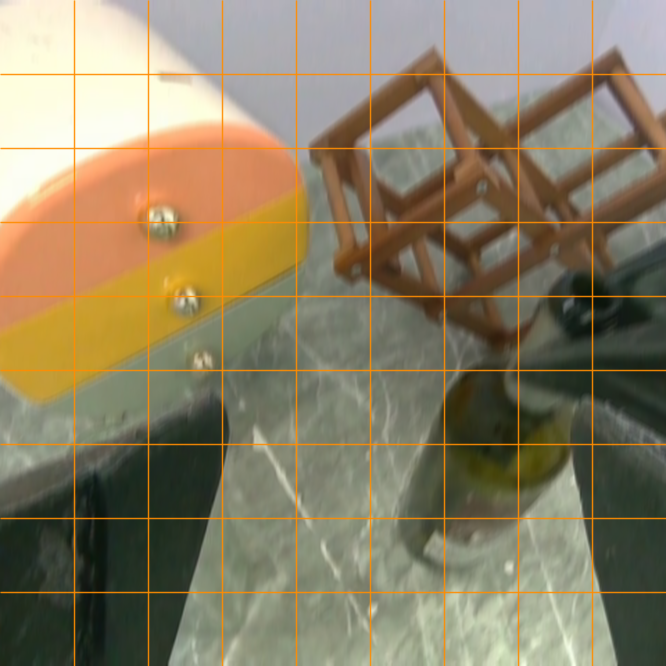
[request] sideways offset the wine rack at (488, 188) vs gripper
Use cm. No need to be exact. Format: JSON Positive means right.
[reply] {"right_cm": 5}
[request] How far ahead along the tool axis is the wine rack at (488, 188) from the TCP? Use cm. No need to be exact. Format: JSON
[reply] {"answer_cm": 24}
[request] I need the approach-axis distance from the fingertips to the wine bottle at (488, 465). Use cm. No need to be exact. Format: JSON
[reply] {"answer_cm": 6}
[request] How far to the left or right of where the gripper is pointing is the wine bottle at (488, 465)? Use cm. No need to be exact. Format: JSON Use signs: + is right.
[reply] {"right_cm": 4}
